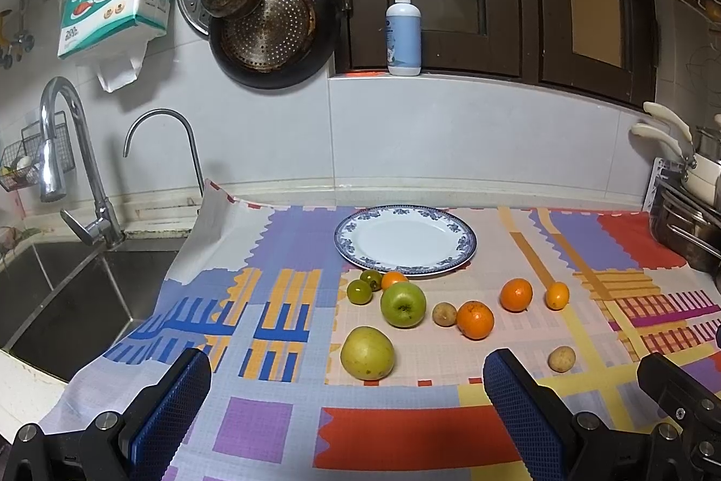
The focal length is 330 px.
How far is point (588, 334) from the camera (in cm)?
31.3
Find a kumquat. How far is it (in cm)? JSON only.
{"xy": [556, 295], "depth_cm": 34.6}
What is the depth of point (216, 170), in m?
0.610
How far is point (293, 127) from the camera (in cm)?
55.6
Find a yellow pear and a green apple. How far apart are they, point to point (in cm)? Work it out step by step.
Yellow pear: at (367, 353), depth ≈ 27.8 cm
Green apple: at (402, 304), depth ≈ 33.7 cm
Gap in the image plane ≈ 5.2 cm
Depth gap = 33.7 - 27.8 = 5.9 cm
Total distance = √(gap in the image plane² + depth gap²) = √(5.2² + 5.9²) = 7.9 cm
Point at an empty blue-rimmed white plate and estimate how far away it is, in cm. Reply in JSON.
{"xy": [451, 223], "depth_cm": 53.8}
